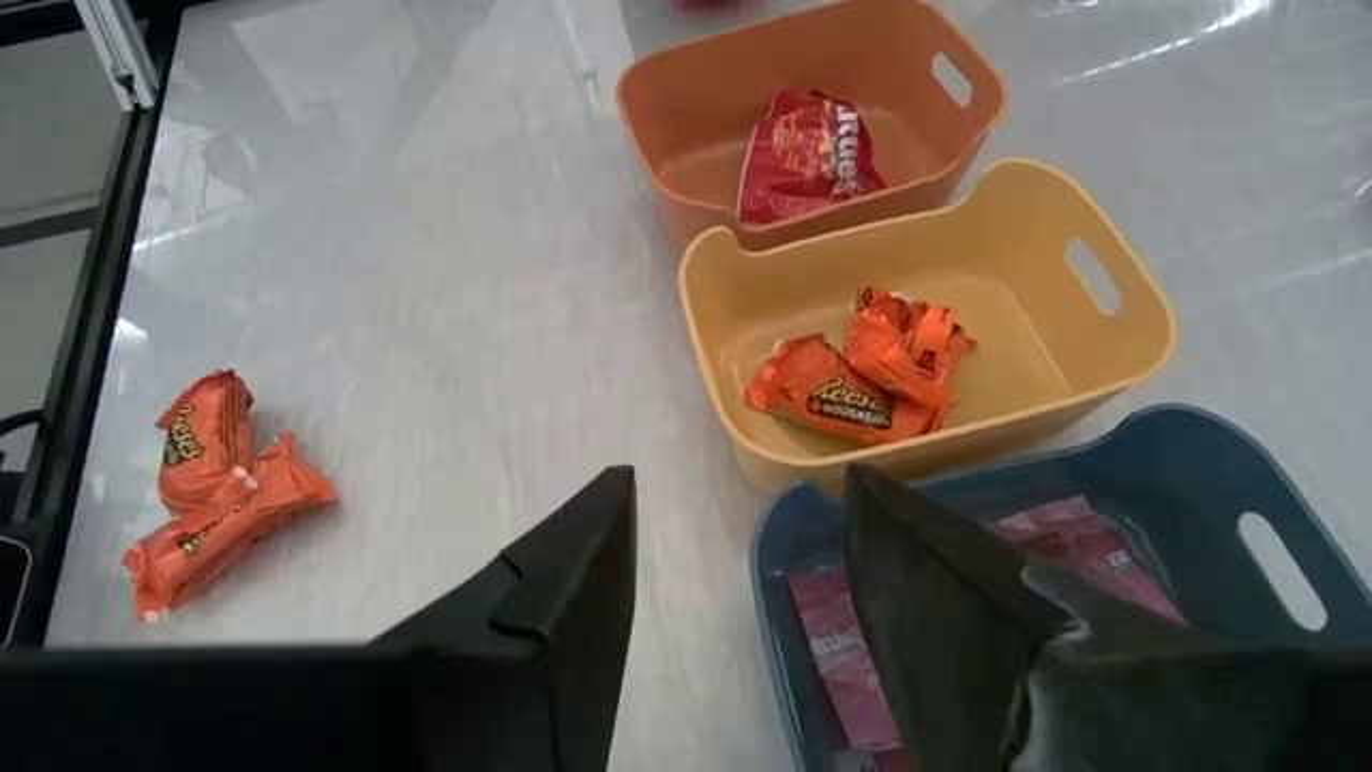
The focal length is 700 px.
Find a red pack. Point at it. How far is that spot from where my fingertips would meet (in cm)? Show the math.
Where the fingertips would meet: pixel (751, 504), depth ≈ 10.9 cm
Red pack: pixel (807, 164), depth ≈ 32.6 cm
Ahead = object depth - fingertip depth = 32.6 - 10.9 = 21.7 cm
Right of the fingertips ≈ 4.7 cm
Down from the fingertips ≈ -12.2 cm
Distance = √(ahead² + right² + down²) = √(21.7² + 4.7² + (-12.2)²) = 25.3 cm
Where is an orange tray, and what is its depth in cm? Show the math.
Pixel: (854, 50)
Edge pixels: (645, 163), (997, 77)
Size in the image = √((997 - 645)² + (163 - 77)²) = 362 px
Actual size ≈ 16.3 cm
Depth = focal length · actual size / size in the image = 700 · 16.3 / 362 = 31.5 cm
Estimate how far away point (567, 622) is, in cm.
6.2
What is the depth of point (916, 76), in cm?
33.7
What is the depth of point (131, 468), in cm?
29.9
